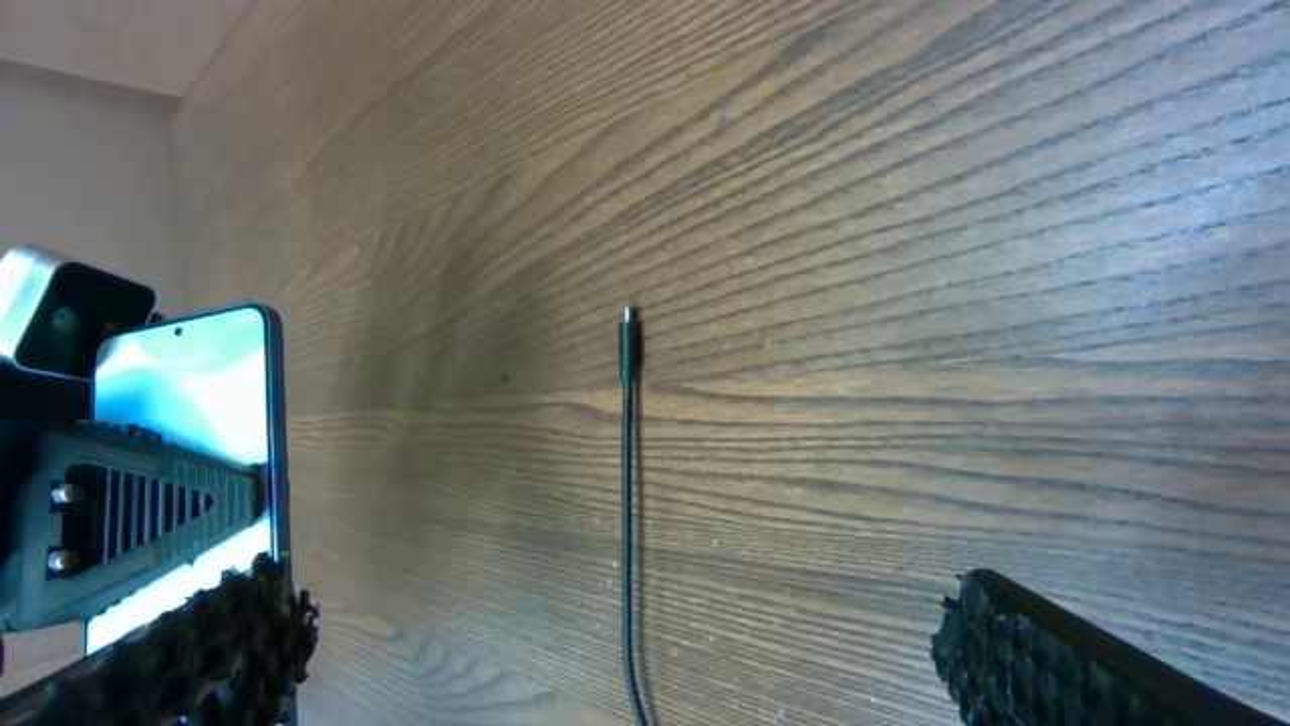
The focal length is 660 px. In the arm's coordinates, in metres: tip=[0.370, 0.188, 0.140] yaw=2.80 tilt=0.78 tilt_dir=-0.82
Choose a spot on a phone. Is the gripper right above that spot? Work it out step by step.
Phone: at (186, 372)
Spot straight below the gripper: (950, 438)
Gap right in the image ≈ -0.222 m
Gap up in the image ≈ 0.016 m
Image right, in the arm's axes = (cos(yaw), sin(yaw)) = (cos(2.80), sin(2.80)) = (-0.942, 0.335)
Image up, in the arm's axes = (-sin(yaw), cos(yaw)) = (-0.335, -0.942)
Move = gap right × image right + gap up × image up = -0.222 × (-0.942, 0.335) + 0.016 × (-0.335, -0.942) = (0.204, -0.089) m
Goal = tip + move = (0.370, 0.188) + (0.204, -0.089) = (0.574, 0.099) m
Distance to move = √(0.204² + (-0.089)²) = 0.223 m
Lined up (within 0.02 m)? 0.223 ≥ 0.02, so no
